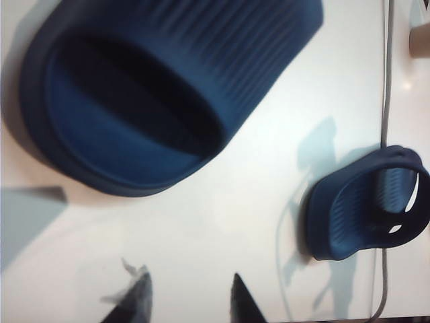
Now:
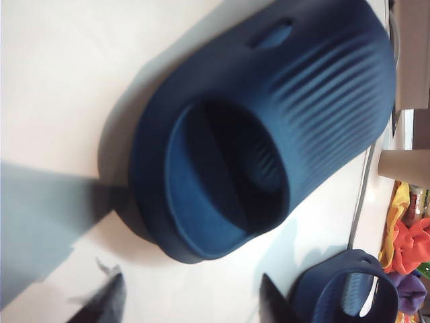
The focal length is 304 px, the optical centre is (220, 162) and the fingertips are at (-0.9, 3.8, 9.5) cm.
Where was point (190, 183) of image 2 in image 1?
[106, 123]
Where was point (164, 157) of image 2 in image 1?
[47, 106]
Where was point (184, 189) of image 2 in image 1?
[98, 131]
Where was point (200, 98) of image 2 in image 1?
[64, 37]
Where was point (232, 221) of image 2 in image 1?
[181, 149]
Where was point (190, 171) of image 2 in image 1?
[101, 111]
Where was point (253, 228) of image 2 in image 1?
[208, 151]
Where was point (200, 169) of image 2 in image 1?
[116, 108]
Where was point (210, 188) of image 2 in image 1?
[138, 123]
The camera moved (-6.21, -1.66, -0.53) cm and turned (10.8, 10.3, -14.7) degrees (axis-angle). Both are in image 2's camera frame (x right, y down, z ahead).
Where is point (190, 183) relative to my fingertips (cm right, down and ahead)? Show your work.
Same point in image 1: (106, 123)
Lens distortion: small
Corrected for the turn = (106, 123) rotated by (-10.8, -10.3, 14.7) degrees = (49, 142)
Shift in x = 49 - 190 = -141 px
Pixels from centre = 49 - 220 = -171 px
Depth = (focal length × move right - pixels from centre × move ahead) / shift = (304 × (-6.21) - (-171) × (-0.53)) / (-141) = (-1887.84 - 90.63) / (-141) = -1978.47 / (-141) = 14.0 cm
Right of the camera = (x - centre x) × depth / focal length = (190 - 220) × 14.0 / 304 = -1.4 cm
Down from the camera = (y - centre y) × depth / focal length = (183 - 162) × 14.0 / 304 = 1.0 cm
From the fingertips = (right, down, depth) - fingertips = (-1.4, 1.0, 14.0) - (-0.9, 3.8, 9.5) = (-0.5, -2.8, 4.5) cm
Between the fingers? no
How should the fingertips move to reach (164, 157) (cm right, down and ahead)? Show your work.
Same point in image 1: (47, 106)
Lens distortion: small
Corrected for the turn = (47, 106) rotated by (-10.8, -10.3, 14.7) degrees = (-11, 107)
Shift in x = -11 - 164 = -175 px
Pixels from centre = -11 - 220 = -231 px
Depth = (focal length × move right - pixels from centre × move ahead) / shift = (304 × (-6.21) - (-231) × (-0.53)) / (-175) = (-1887.84 - 122.43) / (-175) = -2010.27 / (-175) = 11.5 cm
Right of the camera = (x - centre x) × depth / focal length = (164 - 220) × 11.5 / 304 = -2.1 cm
Down from the camera = (y - centre y) × depth / focal length = (157 - 162) × 11.5 / 304 = -0.2 cm
From the fingertips = (right, down, depth) - fingertips = (-2.1, -0.2, 11.5) - (-0.9, 3.8, 9.5) = (-1.2, -4.0, 2.0) cm
Between the fingers? no
